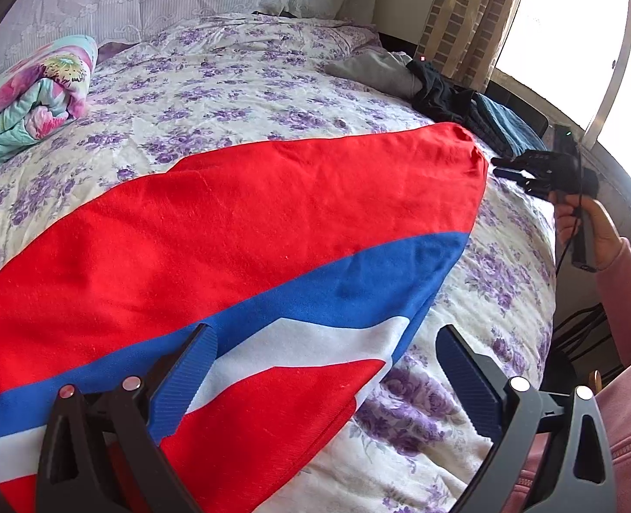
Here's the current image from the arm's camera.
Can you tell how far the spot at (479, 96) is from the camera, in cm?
I'd say 52.8 centimetres.
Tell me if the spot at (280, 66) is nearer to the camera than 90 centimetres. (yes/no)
yes
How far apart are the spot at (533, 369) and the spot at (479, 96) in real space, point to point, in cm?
Straight line: 70.1 centimetres.
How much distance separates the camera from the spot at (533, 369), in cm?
Depth: 15.2 centimetres.
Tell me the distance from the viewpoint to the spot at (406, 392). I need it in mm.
Depth: 123 millimetres.
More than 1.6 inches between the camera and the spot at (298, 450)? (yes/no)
yes
